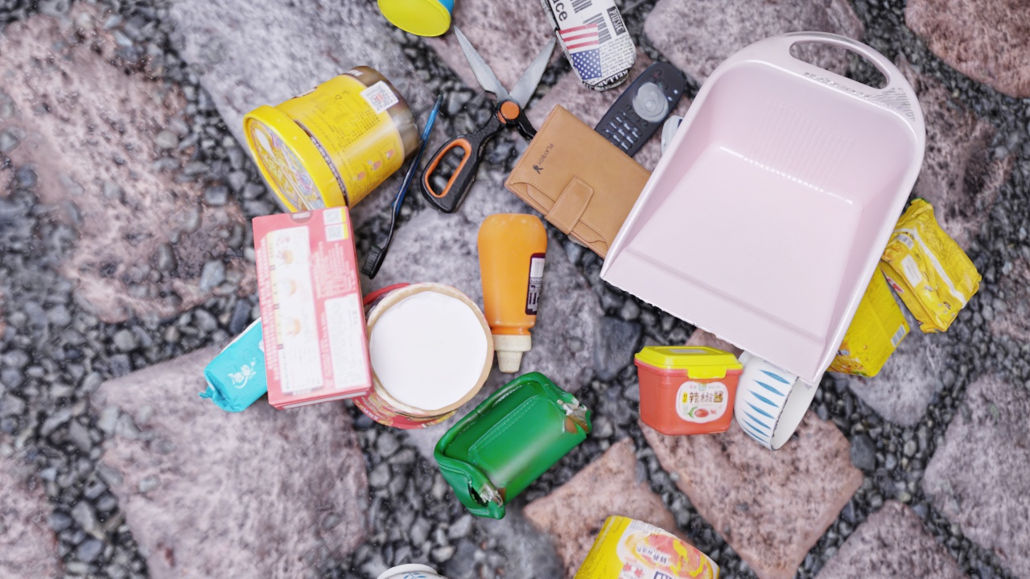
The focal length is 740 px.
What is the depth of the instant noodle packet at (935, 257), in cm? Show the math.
Endpoints: (895, 224), (958, 312)
Actual size ≈ 12.2 cm
Size in the image = √((958 − 895)² + (312 − 224)²) = 108 px
Distance from the camera = focal length × actual size ÷ size in the image = 740 × 12.2 ÷ 108 = 83.6 cm
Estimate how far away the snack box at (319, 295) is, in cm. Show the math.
Endpoints: (300, 211), (320, 402)
Actual size ≈ 14.9 cm
Size in the image = √((320 − 300)² + (402 − 211)²) = 192 px
Distance from the camera = focal length × actual size ÷ size in the image = 740 × 14.9 ÷ 192 = 57.4 cm
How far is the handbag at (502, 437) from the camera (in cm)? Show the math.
Endpoints: (458, 499), (570, 393)
Actual size ≈ 13.6 cm
Size in the image = √((570 − 458)² + (499 − 393)²) = 154 px
Distance from the camera = focal length × actual size ÷ size in the image = 740 × 13.6 ÷ 154 = 65.4 cm
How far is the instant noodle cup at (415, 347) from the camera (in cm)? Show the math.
Endpoints: (421, 282), (421, 428)
Actual size ≈ 12.7 cm
Size in the image = 428 − 282 = 146 px
Distance from the camera = focal length × actual size ÷ size in the image = 740 × 12.7 ÷ 146 = 64.4 cm
